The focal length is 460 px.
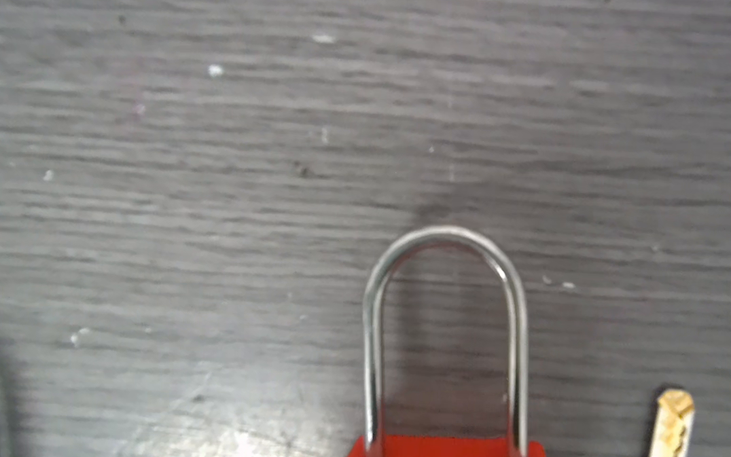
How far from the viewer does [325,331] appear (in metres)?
0.095

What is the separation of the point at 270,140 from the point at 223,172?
0.011 m

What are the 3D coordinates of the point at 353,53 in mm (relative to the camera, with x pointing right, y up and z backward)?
(-2, 31, -90)

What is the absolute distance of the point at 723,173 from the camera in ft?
0.253

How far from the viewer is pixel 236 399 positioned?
0.330ft

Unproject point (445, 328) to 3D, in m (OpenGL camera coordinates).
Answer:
(0.016, -0.019, -0.090)

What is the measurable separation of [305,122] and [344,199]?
0.015 meters

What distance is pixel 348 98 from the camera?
0.297ft

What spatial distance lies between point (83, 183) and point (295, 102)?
4.5 cm

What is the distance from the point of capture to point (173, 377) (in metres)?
0.103

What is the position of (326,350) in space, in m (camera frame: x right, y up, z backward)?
(-0.007, -0.024, -0.096)

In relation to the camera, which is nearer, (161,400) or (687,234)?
(687,234)

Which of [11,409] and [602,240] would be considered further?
[11,409]

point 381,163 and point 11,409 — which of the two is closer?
point 381,163

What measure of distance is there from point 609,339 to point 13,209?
12.2 cm

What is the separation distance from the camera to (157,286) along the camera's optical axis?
102mm

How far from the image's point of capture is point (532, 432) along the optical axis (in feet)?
0.290

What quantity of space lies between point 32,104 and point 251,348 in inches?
2.40

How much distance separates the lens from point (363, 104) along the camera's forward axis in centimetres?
9.0

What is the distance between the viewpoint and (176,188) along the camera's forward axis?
0.099 meters

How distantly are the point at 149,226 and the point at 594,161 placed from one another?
0.290 ft
